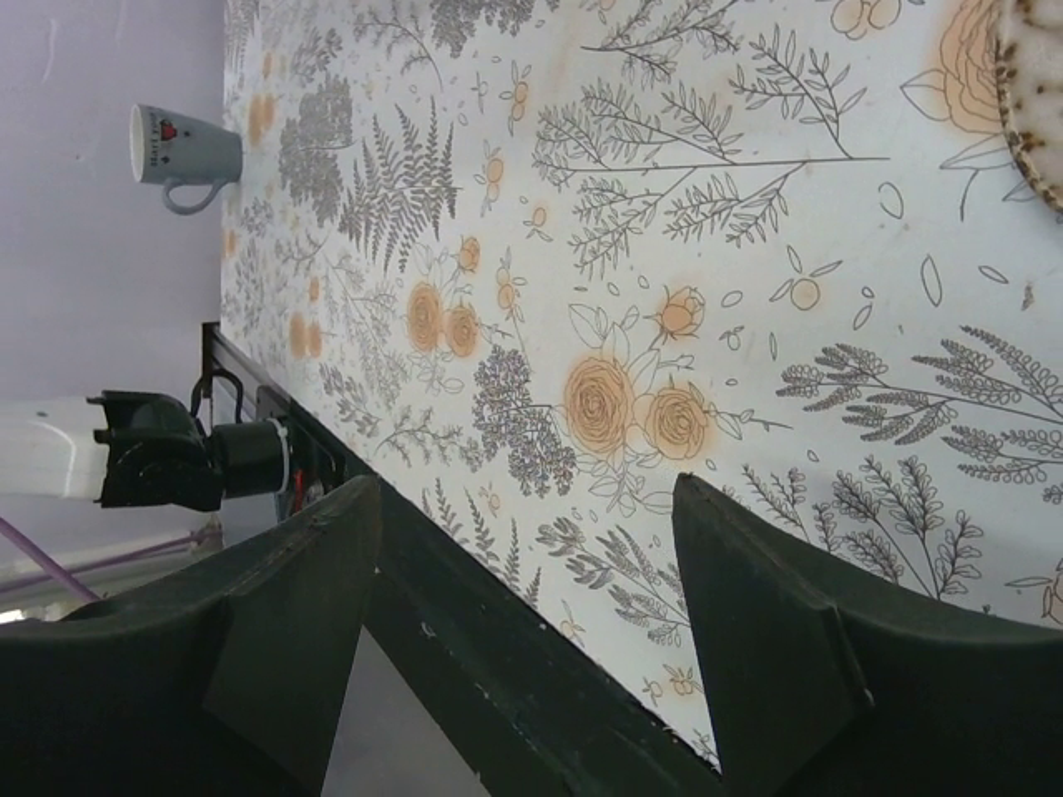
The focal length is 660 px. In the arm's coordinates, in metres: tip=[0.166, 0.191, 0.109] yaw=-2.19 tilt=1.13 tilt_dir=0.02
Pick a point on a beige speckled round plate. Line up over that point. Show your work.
Beige speckled round plate: at (1023, 58)
Going straight down, the gripper lands at: (767, 454)
Error right in the image ≈ 0.069 m
Error up in the image ≈ 0.095 m
Image right, in the arm's axes = (cos(yaw), sin(yaw)) = (cos(-2.19), sin(-2.19)) = (-0.580, -0.814)
Image up, in the arm's axes = (-sin(yaw), cos(yaw)) = (0.814, -0.580)
Move = error right × image right + error up × image up = 0.069 × (-0.580, -0.814) + 0.095 × (0.814, -0.580) = (0.037, -0.111) m
Goal = tip + move = (0.166, 0.191) + (0.037, -0.111) = (0.203, 0.080) m
Distance to move = √(0.037² + (-0.111)²) = 0.117 m
Lined up before moving (within 0.02 m)? 0.117 ≥ 0.02, so no
